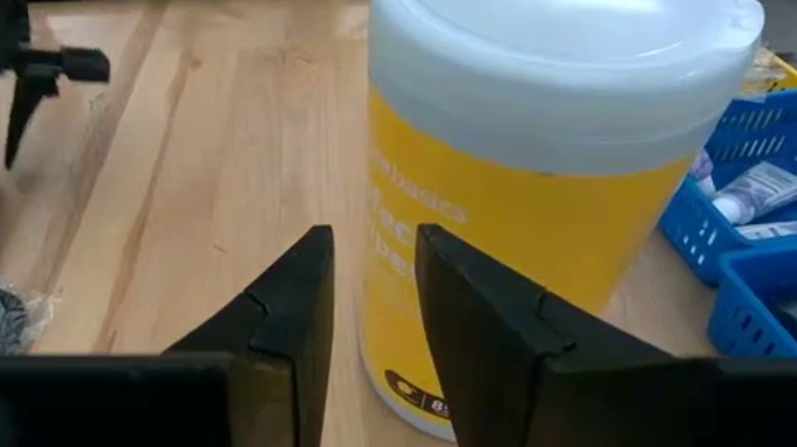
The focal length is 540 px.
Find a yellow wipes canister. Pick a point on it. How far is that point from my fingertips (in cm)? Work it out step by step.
Where the fingertips would meet: pixel (373, 244), depth: about 10.9 cm
Yellow wipes canister: pixel (542, 152), depth: about 13.2 cm
Ahead = object depth - fingertip depth = 13.2 - 10.9 = 2.3 cm
Right of the fingertips: about 4.4 cm
Down from the fingertips: about -1.9 cm
Distance = sqrt(ahead^2 + right^2 + down^2) = sqrt(2.3^2 + 4.4^2 + (-1.9)^2) = 5.3 cm
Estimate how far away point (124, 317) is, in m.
0.318
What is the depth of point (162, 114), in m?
0.464
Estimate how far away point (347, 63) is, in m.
0.514
